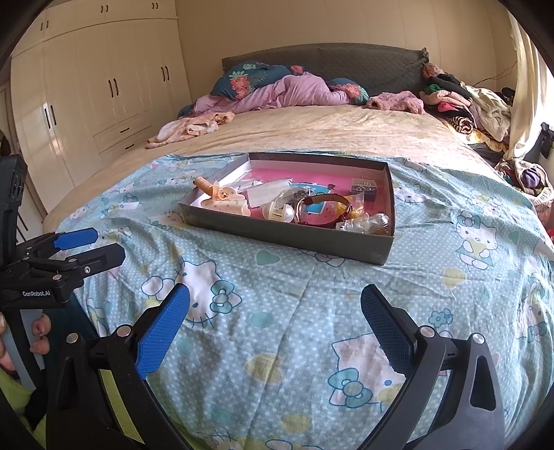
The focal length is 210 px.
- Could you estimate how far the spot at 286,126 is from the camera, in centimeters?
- 80.7 cm from the camera.
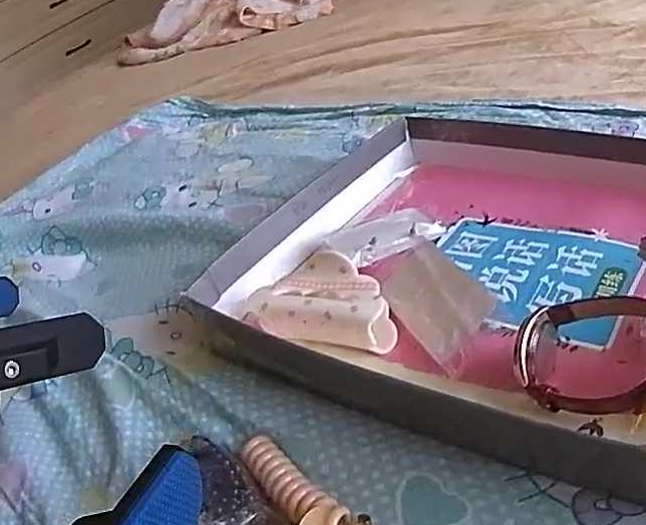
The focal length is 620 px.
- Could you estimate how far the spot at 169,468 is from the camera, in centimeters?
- 10.5 cm from the camera.
